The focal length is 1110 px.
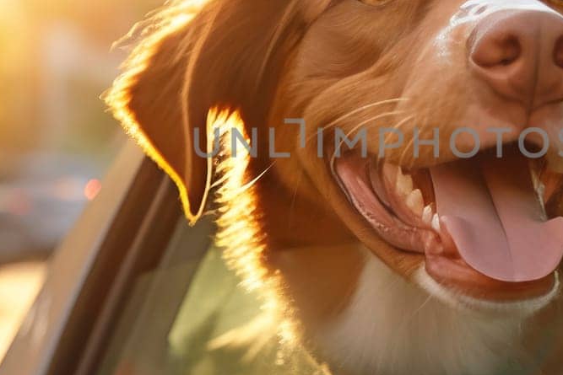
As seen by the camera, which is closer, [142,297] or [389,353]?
[389,353]

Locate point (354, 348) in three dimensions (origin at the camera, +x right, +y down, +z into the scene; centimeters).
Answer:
(12, 26, 178)

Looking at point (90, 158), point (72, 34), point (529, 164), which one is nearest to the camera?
point (529, 164)

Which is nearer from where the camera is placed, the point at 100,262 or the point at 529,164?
the point at 529,164

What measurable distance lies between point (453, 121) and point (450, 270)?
0.20 metres

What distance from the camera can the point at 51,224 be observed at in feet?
64.1

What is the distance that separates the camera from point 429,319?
64.2 inches

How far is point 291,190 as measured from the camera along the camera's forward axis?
5.95 feet

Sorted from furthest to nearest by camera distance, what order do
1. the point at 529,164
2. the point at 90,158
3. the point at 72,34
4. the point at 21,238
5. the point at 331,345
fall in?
the point at 21,238 > the point at 90,158 > the point at 72,34 > the point at 331,345 > the point at 529,164

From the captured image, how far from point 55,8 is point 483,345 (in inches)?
90.0

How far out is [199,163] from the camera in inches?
74.2

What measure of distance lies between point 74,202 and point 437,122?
64.5 feet

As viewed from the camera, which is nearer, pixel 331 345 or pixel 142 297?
pixel 331 345

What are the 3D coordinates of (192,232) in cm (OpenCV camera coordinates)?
(-16, 8, 203)

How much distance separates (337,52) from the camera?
1.94m

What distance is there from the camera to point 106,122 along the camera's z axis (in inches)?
89.8

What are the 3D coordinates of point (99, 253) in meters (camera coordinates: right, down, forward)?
(-0.35, 0.13, 2.19)

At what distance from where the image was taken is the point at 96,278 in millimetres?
2189

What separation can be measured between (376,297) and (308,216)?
17cm

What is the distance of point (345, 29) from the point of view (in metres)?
1.96

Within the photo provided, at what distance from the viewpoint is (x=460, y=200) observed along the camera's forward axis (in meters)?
1.44

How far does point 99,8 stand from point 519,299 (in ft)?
4.12

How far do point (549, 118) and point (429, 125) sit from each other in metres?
0.19
